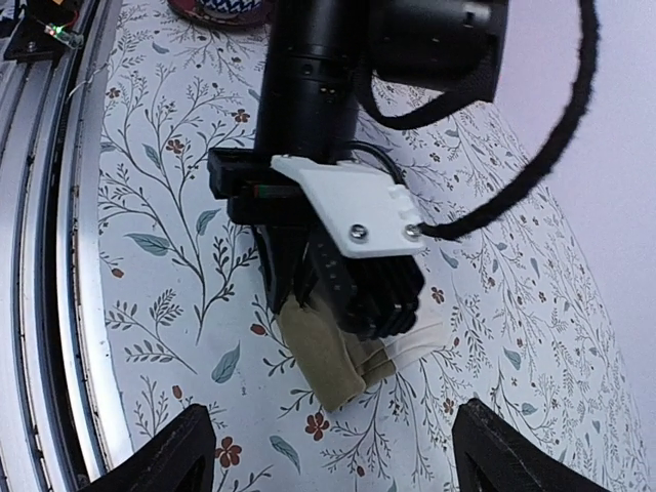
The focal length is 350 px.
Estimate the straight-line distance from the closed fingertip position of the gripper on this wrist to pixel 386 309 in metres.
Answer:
0.043

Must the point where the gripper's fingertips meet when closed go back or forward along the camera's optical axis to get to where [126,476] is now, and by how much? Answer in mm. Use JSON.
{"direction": "back", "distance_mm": 40}

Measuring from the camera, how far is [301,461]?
0.198 meters

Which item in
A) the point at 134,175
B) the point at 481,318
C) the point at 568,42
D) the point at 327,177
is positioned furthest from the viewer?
the point at 568,42

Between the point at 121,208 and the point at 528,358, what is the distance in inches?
16.66

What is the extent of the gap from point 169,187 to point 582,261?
25.41 inches

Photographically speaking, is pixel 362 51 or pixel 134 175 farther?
pixel 134 175

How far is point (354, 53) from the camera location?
157mm

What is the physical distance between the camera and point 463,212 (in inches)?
15.71

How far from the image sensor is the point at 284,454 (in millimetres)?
196

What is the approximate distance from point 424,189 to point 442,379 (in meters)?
0.211

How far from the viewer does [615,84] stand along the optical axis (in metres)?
0.428

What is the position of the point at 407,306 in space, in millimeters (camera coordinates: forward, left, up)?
(119, -27, -22)

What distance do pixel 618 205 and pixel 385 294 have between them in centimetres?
60.6

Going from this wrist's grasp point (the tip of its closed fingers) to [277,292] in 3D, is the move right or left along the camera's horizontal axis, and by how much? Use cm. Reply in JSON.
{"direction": "left", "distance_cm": 3.3}

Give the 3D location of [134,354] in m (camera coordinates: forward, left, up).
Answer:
(0.186, 0.121, -0.069)

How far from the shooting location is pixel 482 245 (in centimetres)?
38.7

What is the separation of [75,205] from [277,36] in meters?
0.185

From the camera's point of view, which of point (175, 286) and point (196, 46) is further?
point (196, 46)

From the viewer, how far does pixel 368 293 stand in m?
0.122

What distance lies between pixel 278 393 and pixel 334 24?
0.721 ft

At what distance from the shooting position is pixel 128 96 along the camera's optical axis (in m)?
0.268

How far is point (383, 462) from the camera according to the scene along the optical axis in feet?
0.719

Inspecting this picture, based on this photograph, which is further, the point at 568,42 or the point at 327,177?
the point at 568,42

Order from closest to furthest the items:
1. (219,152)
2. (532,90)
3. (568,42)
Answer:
(219,152), (568,42), (532,90)

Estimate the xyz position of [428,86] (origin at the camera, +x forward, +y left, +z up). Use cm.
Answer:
(14.8, -4.6, 7.3)

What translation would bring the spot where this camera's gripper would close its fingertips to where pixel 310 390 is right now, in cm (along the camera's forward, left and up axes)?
(13.2, 1.5, -4.8)
